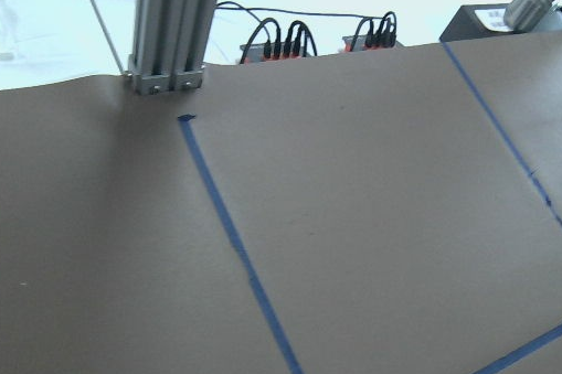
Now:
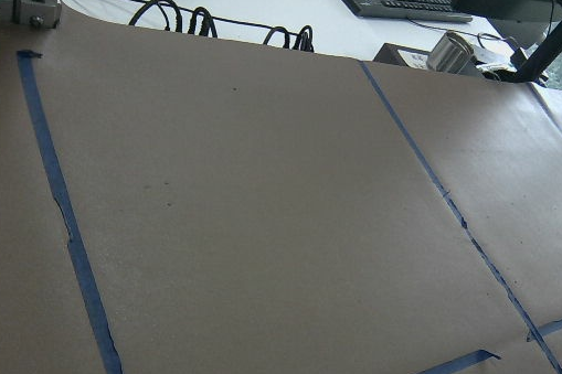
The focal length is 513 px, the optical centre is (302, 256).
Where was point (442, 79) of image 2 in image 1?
[521, 43]
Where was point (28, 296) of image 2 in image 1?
[233, 328]
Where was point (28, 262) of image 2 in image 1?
[227, 301]
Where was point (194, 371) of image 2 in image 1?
[351, 370]
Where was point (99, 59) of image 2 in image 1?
[233, 105]
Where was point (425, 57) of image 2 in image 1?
[502, 12]
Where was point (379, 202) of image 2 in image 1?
[472, 196]
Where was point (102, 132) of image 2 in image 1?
[250, 178]
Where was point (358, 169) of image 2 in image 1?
[452, 165]
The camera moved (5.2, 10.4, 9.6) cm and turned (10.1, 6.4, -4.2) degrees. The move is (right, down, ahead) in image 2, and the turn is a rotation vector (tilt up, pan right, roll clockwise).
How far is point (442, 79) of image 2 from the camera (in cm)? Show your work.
In image 1: (521, 43)
Lens distortion: small
With the camera's turn undone = (521, 43) rotated by (-10.1, -6.4, 4.2) degrees = (457, 162)
Disparity in y = 162 - 79 = 83 px
Pixels from centre = 162 - 256 = -94 px
Depth = (focal length * move down - pixels from centre * move ahead) / disparity = (513 * 10.4 - (-94) * 9.6) / 83 = (5335.2 - (-902.4)) / 83 = 6237.6 / 83 = 75.2 cm
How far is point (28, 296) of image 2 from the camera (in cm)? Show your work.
In image 1: (233, 328)
Lens distortion: small
With the camera's turn undone = (233, 328) rotated by (-10.1, -6.4, 4.2) degrees = (160, 418)
Disparity in x = 160 - 28 = 132 px
Pixels from centre = 160 - 302 = -142 px
Depth = (focal length * move right - pixels from centre * move ahead) / disparity = (513 * 5.2 - (-142) * 9.6) / 132 = (2667.6 - (-1363.2)) / 132 = 4030.8 / 132 = 30.5 cm
